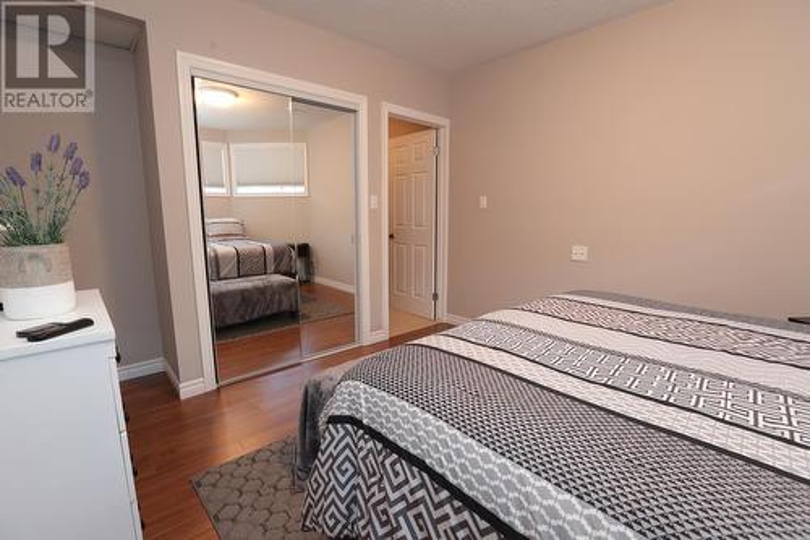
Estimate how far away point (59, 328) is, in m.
1.029
